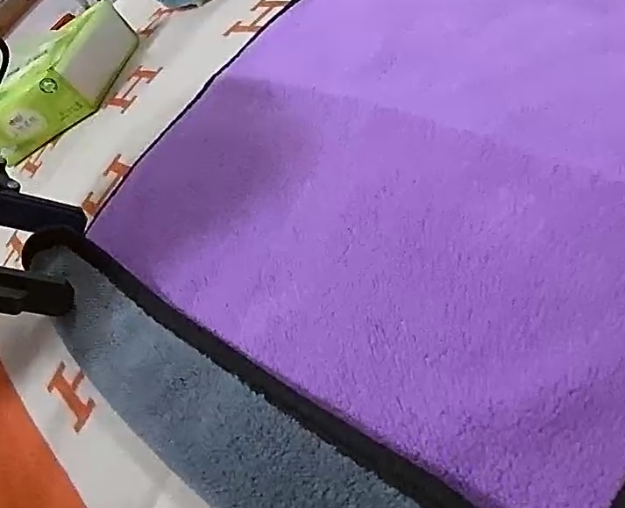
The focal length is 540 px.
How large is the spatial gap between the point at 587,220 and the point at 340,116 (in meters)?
0.119

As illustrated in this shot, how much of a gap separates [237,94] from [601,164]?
19.3 centimetres

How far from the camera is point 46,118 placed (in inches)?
15.59

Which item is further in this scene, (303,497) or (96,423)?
(96,423)

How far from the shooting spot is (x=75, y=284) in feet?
0.776

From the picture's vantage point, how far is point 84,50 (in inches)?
15.14

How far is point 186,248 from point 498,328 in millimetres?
142

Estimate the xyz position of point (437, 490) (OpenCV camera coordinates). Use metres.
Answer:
(0.029, 0.056, 0.117)

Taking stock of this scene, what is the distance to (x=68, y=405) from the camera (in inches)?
9.10

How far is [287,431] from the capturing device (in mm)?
151

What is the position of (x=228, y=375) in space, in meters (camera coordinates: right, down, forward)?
(-0.029, 0.039, 0.177)

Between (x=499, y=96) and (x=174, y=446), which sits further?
(x=499, y=96)

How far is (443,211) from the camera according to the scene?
17.9 cm

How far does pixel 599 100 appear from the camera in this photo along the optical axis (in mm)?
178

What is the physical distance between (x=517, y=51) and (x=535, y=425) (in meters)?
0.161

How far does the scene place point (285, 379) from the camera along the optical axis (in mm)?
170

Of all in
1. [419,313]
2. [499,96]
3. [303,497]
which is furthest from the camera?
[499,96]
